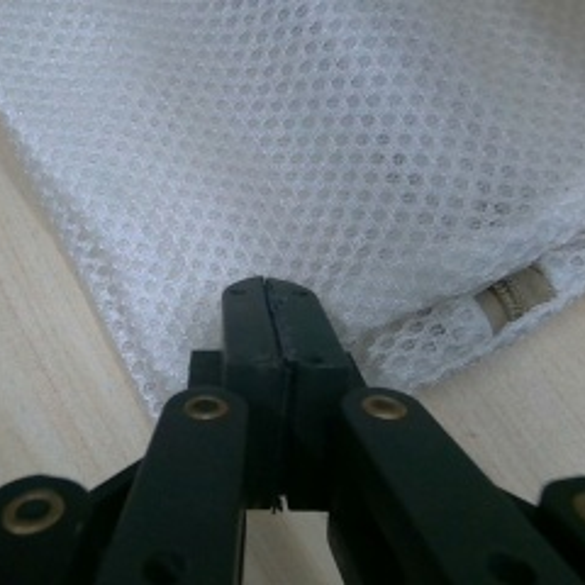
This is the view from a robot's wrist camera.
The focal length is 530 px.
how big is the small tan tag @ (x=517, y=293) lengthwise 1.5 cm
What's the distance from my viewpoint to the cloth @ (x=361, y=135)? 12.2 cm
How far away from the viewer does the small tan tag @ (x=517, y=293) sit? 10.9 cm
